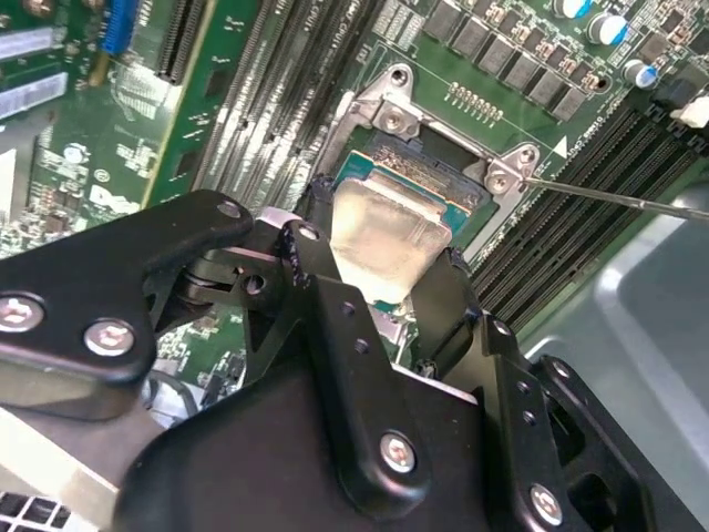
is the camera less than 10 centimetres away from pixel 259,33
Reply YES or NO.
NO

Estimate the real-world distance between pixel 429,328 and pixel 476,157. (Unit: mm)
I'd say 67 millimetres.

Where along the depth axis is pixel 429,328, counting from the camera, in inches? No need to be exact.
5 inches.

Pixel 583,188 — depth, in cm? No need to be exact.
About 16 centimetres from the camera.

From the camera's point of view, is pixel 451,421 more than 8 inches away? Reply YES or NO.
NO

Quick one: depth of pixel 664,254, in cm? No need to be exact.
That's 17 centimetres.

